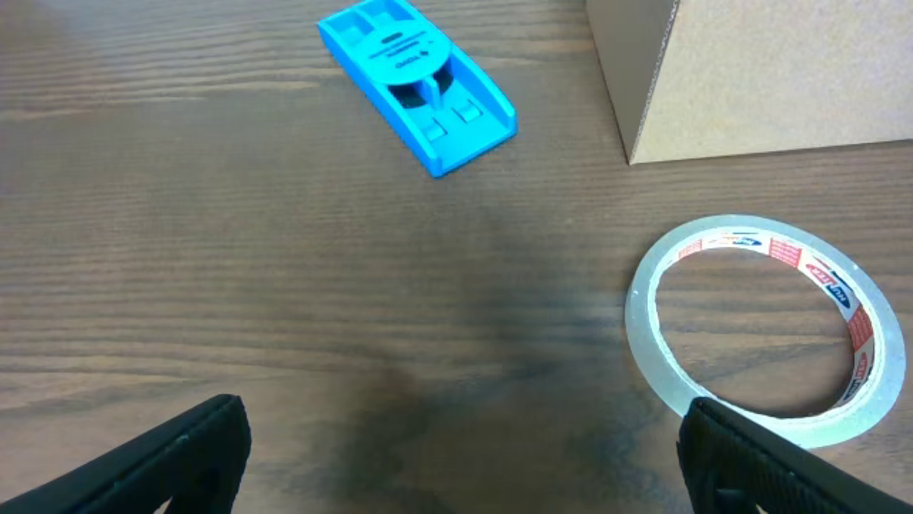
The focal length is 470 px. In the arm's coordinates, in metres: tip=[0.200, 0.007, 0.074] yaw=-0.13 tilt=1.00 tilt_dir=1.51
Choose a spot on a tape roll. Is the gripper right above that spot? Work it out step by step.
Tape roll: pixel (749, 233)
Where the gripper would land: (479, 470)
Gap right in the picture ≈ 0.115 m
Gap up in the picture ≈ 0.089 m
Picture right, in the arm's axes = (cos(yaw), sin(yaw)) = (cos(-0.13), sin(-0.13)) = (0.992, -0.130)
Picture up, in the arm's axes = (-sin(yaw), cos(yaw)) = (0.130, 0.992)
Move = gap right * picture right + gap up * picture up = 0.115 * (0.992, -0.130) + 0.089 * (0.130, 0.992) = (0.126, 0.073) m
New position = tip + move = (0.200, 0.007) + (0.126, 0.073) = (0.326, 0.080) m
Length of the move = sqrt(0.126^2 + 0.073^2) = 0.146 m
Lined up (within 0.02 m)? 0.146 >= 0.02, so no
